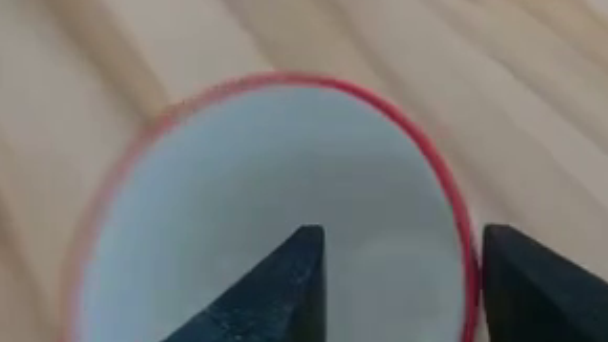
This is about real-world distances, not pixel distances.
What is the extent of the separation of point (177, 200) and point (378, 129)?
0.046 meters

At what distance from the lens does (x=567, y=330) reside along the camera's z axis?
74 millimetres

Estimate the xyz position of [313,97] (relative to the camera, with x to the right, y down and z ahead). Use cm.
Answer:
(0.2, -1.5, 13.8)

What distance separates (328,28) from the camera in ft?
0.869

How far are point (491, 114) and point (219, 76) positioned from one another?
0.114 m

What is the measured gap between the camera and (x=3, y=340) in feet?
0.953

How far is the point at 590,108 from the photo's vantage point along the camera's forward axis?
0.211 metres

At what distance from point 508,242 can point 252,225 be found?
0.068 metres

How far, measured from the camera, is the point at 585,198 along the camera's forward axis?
20.4 centimetres

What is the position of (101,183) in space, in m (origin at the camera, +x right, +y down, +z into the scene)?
(-0.084, 0.005, 0.292)

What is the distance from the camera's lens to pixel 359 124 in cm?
13.6

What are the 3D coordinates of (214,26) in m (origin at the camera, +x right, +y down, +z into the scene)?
(-0.037, -0.062, 0.291)

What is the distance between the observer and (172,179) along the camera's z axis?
0.147 metres

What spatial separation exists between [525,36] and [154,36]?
16.2 cm

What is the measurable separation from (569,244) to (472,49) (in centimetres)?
7.5

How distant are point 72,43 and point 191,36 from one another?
0.069m

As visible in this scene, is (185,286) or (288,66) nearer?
(185,286)

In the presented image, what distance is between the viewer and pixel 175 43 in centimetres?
29.8

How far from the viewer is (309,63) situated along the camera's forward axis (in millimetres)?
264
